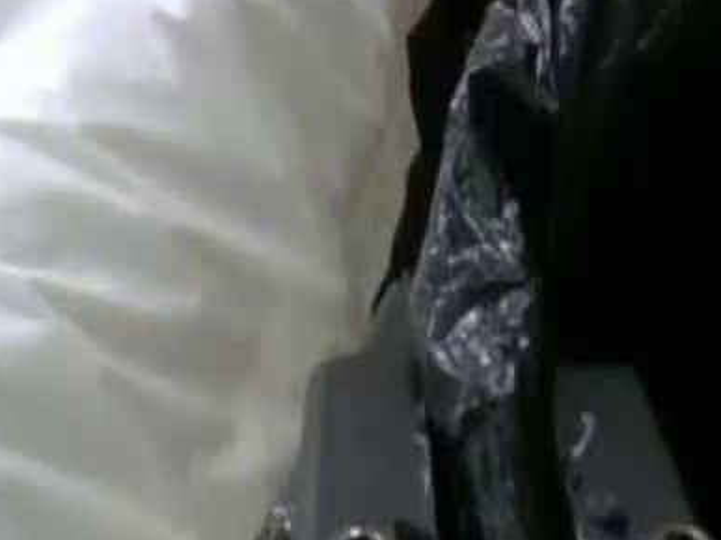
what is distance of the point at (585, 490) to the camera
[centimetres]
10.1 centimetres
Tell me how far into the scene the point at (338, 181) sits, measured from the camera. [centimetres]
60.3 centimetres
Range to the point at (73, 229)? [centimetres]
37.6 centimetres
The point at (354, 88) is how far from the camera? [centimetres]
68.1 centimetres
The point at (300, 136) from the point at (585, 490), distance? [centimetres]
47.2 centimetres
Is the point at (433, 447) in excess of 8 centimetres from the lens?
yes
